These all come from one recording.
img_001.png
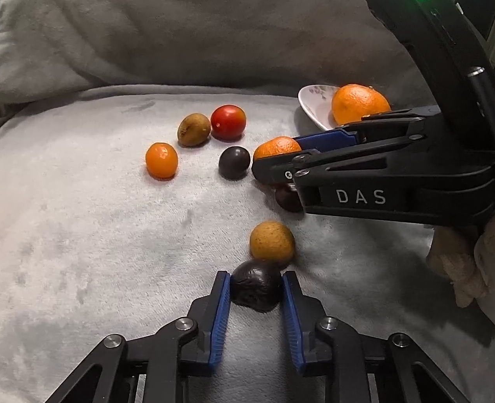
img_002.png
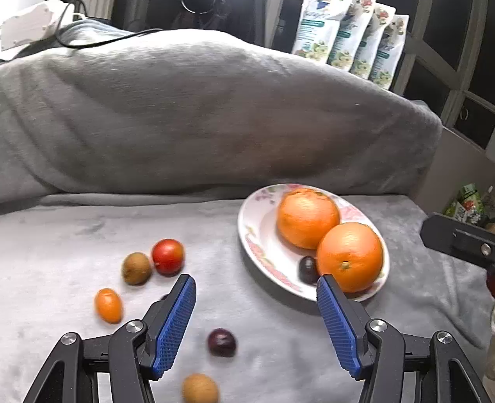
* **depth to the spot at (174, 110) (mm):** 223
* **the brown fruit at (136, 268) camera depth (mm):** 186
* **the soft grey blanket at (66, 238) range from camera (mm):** 208
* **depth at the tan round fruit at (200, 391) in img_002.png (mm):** 119
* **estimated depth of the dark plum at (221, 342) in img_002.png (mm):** 154
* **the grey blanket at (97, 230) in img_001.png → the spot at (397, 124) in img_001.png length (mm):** 196
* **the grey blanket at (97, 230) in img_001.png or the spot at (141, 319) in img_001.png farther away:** grey blanket at (97, 230) in img_001.png
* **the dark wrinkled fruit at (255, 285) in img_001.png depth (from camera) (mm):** 110
